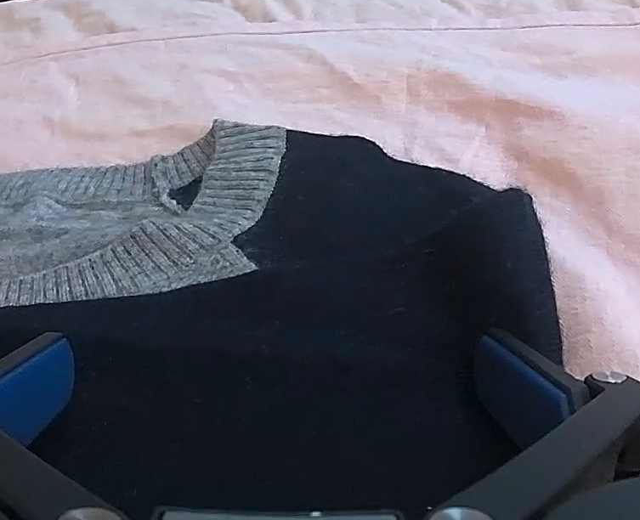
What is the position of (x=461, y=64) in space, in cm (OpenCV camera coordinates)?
(6.4, -8.6, 26.7)

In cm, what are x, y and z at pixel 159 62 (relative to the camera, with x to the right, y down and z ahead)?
(-8.7, -10.6, 32.3)

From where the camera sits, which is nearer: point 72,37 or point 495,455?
point 495,455

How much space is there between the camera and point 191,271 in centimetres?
19.3

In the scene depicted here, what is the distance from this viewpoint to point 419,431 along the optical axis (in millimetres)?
125

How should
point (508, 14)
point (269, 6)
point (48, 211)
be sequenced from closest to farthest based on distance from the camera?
point (48, 211) < point (508, 14) < point (269, 6)

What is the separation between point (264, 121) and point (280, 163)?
0.042 meters

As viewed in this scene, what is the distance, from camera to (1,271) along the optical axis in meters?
0.206

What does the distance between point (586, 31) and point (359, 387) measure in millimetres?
238

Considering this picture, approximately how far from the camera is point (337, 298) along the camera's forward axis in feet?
0.556

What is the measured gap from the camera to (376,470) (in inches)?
4.75

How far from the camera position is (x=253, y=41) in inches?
12.75

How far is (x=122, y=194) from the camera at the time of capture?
0.232 m

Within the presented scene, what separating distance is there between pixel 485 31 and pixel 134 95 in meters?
0.180

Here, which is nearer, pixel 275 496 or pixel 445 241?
pixel 275 496

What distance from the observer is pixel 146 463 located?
12.5 centimetres

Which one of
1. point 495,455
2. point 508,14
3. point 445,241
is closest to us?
point 495,455

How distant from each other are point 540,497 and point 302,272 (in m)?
0.119

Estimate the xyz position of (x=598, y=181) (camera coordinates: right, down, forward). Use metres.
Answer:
(0.092, -0.024, 0.193)

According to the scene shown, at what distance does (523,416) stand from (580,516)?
5.1cm

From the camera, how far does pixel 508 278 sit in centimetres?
15.6

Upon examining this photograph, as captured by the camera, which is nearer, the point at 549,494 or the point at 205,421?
the point at 549,494

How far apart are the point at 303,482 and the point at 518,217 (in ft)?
0.316
